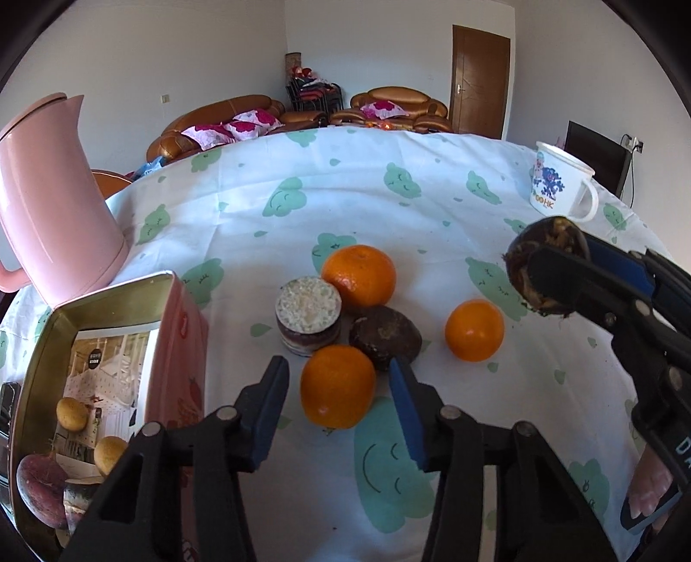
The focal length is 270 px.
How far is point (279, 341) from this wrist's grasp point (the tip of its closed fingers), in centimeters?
4.6

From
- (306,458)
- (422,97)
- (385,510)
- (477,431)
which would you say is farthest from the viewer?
(422,97)

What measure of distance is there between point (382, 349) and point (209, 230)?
224 millimetres

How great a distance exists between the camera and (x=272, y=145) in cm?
29.6

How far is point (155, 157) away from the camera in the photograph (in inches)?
66.22

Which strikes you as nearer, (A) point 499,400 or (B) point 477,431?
(B) point 477,431

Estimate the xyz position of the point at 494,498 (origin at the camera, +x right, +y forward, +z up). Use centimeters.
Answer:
(7.6, 8.3, -9.9)

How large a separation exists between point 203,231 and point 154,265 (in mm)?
66

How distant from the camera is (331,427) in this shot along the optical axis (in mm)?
105

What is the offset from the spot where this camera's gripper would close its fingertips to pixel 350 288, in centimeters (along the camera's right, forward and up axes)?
(0.7, 1.8, 3.9)

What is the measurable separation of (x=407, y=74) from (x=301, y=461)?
14.353 ft

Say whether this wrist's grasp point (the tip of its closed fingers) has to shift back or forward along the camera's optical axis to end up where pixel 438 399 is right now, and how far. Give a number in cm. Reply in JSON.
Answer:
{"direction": "back", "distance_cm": 4.7}

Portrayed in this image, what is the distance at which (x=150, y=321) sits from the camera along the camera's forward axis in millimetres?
165

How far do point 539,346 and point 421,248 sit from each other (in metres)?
0.126

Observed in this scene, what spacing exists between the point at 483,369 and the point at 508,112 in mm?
4500

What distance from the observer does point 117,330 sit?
0.158 meters

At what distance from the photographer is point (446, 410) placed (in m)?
0.074

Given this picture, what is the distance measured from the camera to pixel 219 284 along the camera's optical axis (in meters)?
0.191

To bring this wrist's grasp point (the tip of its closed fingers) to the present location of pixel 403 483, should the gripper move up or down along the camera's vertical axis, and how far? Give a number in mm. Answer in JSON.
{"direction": "down", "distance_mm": 52}

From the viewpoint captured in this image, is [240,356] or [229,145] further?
[229,145]

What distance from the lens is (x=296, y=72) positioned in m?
2.863

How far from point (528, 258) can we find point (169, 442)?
0.462 ft

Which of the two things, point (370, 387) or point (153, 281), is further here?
point (153, 281)

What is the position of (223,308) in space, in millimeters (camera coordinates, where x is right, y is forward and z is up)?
(-82, 176, -9)

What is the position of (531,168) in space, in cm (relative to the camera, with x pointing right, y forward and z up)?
(32.9, 32.2, 21.6)

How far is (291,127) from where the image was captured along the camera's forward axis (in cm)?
245.6

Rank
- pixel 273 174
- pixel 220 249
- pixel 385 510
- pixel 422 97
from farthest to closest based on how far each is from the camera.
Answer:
pixel 422 97 > pixel 273 174 > pixel 220 249 > pixel 385 510
